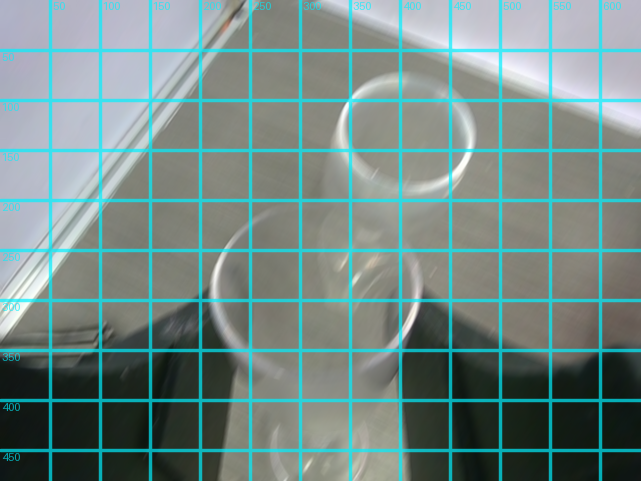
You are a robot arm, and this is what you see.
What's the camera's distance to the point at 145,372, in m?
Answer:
Looks like 0.07 meters.
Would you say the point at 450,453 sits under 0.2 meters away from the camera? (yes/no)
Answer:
Yes.
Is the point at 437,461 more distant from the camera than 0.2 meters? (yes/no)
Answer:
No.
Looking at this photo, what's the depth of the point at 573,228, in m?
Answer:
About 0.35 meters.
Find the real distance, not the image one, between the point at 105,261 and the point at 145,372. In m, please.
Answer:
Straight line: 0.30 meters.
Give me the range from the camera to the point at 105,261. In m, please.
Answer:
It's roughly 0.33 meters from the lens.
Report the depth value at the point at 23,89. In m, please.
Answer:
0.30 meters from the camera.
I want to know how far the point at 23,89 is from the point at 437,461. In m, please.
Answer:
approx 0.37 meters
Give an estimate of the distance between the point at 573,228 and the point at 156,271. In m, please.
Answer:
It's about 0.37 meters.
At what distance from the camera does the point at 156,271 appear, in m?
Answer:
0.32 meters.
